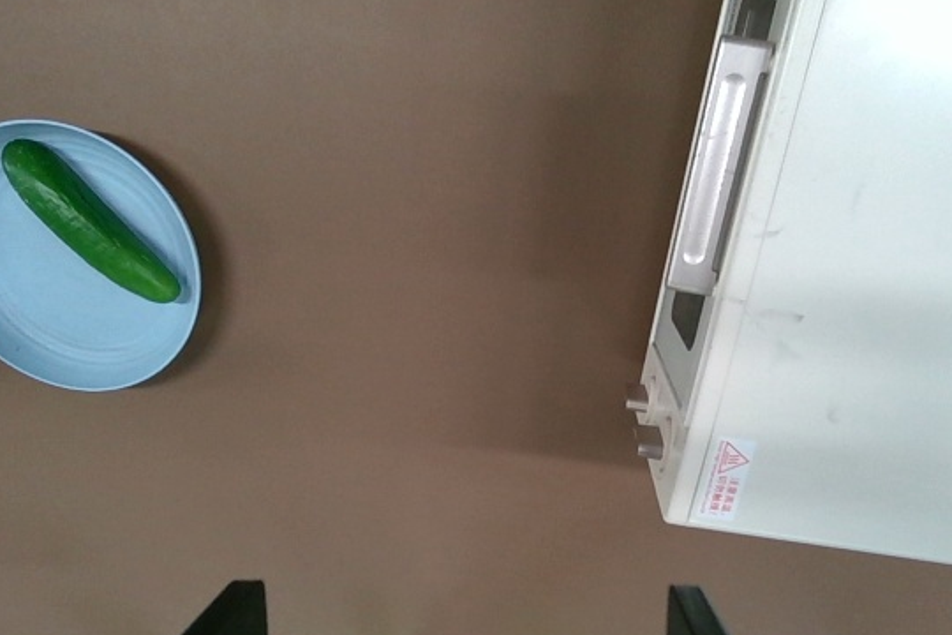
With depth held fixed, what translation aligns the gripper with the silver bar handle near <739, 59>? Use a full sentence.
Getting the TCP in line with the silver bar handle near <739, 59> takes 0.118 m to the right and 0.176 m up.
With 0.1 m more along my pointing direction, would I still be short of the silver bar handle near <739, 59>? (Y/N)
Y.
